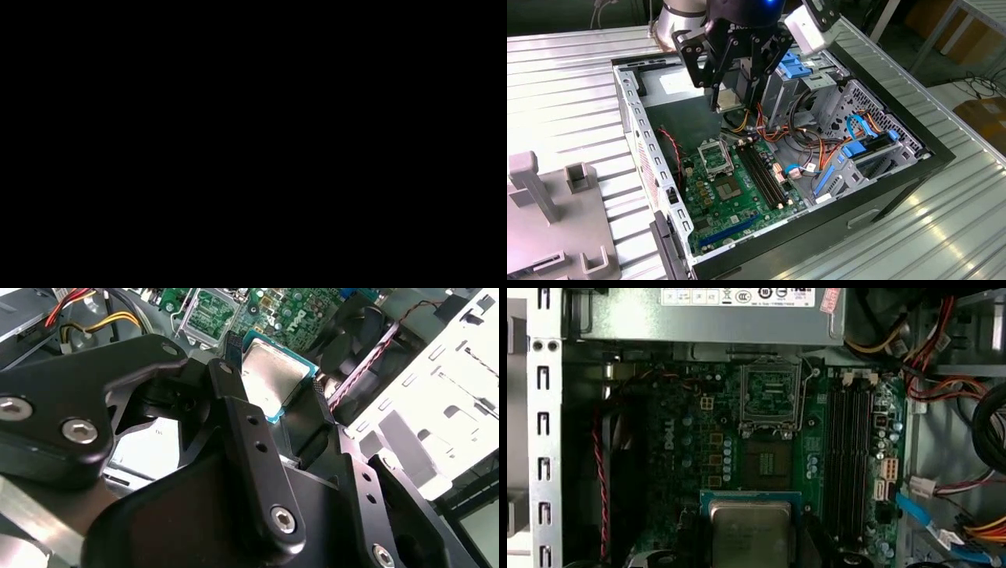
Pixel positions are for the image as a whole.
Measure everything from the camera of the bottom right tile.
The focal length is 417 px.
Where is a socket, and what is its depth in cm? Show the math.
Location: (773, 395)
Edges: (768, 428), (771, 362)
Size in pixels = sqrt((771 - 768)^2 + (428 - 362)^2) = 66 px
Actual size: about 5.6 cm
Distance = focal length * actual size / size in pixels = 417 * 5.6 / 66 = 35.4 cm
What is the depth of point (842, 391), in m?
0.349
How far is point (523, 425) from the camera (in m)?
0.369
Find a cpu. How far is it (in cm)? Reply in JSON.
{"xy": [748, 541], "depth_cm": 15.4}
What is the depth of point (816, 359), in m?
0.360
